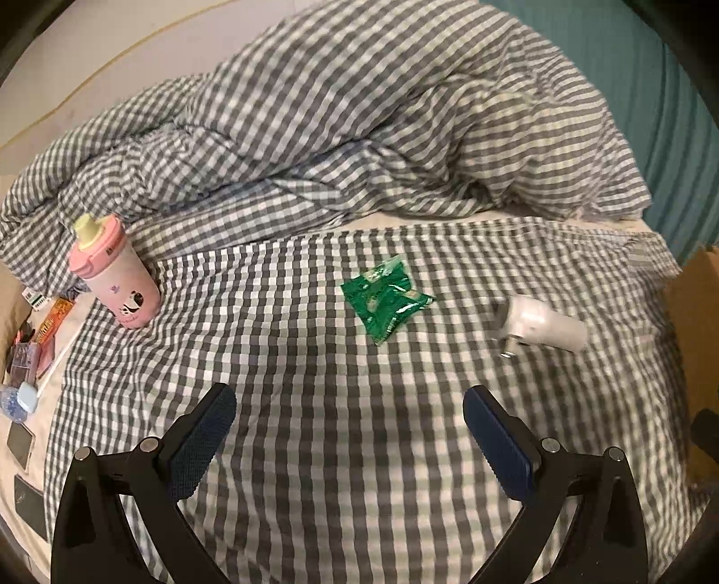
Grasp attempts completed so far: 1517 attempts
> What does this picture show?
Two dark gripper jaws reach over a bed with checked bedding, where a pink bottle, a green packet and a white cylindrical object are lying.
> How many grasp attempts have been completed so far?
1517 grasp attempts have been completed so far.
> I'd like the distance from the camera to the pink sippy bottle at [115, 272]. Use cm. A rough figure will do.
23 centimetres
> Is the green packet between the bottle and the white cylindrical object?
Yes, it is.
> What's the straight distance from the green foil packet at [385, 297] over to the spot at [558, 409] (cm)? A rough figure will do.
20 centimetres
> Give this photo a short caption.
Gripper view of items on checked bedding
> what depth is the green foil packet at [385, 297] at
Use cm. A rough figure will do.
26 centimetres
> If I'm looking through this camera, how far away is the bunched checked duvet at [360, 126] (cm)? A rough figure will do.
27 centimetres
